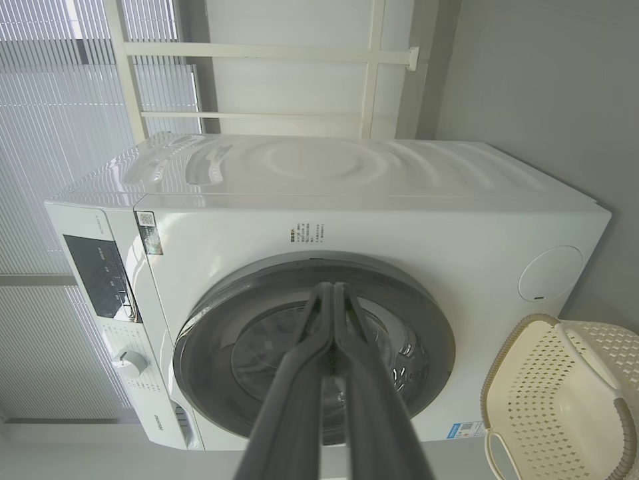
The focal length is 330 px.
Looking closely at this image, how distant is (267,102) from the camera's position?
3.573 feet

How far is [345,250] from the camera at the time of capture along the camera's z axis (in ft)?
1.49

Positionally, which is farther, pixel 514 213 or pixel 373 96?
pixel 373 96

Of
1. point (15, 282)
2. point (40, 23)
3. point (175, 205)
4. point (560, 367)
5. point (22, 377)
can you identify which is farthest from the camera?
point (22, 377)

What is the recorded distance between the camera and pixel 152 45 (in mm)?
947

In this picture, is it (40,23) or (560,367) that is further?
(40,23)

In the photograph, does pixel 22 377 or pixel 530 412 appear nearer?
pixel 530 412

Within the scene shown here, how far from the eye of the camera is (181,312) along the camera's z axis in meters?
0.50

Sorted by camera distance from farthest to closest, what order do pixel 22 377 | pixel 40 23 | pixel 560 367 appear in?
1. pixel 22 377
2. pixel 40 23
3. pixel 560 367

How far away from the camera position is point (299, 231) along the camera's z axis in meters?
0.44

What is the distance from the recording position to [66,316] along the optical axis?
145.3cm

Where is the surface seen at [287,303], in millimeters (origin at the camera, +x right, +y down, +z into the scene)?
(-47, 92, 477)

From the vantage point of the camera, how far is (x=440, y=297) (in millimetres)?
506

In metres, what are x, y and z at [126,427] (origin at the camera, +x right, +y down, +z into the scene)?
(-1.113, 1.079, 1.859)

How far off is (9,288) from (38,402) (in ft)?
2.64

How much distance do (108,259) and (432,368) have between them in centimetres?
52.3

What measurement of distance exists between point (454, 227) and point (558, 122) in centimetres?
32.7

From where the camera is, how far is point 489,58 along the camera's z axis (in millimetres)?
768

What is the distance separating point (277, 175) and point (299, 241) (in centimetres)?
13.3

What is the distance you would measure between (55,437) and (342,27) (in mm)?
2489

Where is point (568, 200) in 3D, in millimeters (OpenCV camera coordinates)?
(370, -59, 473)

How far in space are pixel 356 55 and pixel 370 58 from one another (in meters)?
0.04

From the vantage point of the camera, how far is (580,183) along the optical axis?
51.6 centimetres
